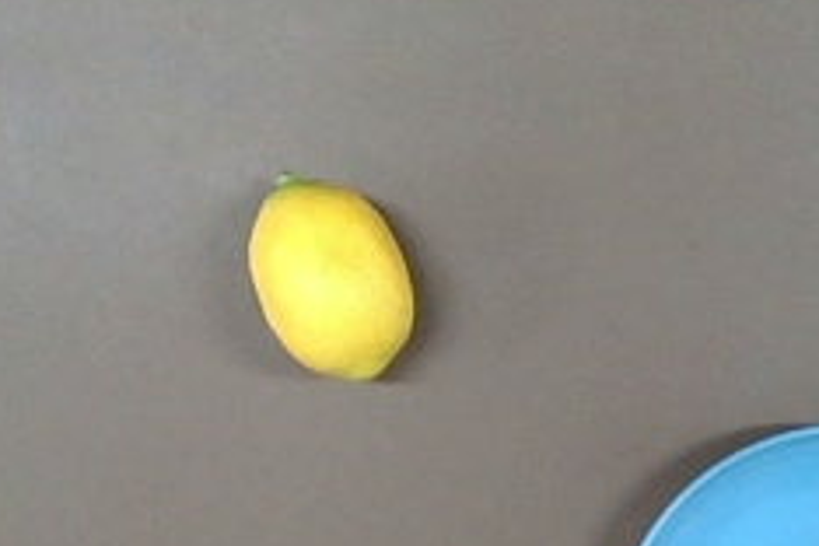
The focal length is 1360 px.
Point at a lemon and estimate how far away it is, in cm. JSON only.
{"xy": [330, 281], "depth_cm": 53.8}
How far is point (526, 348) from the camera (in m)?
0.609
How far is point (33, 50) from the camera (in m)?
0.598
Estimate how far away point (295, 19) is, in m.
0.592
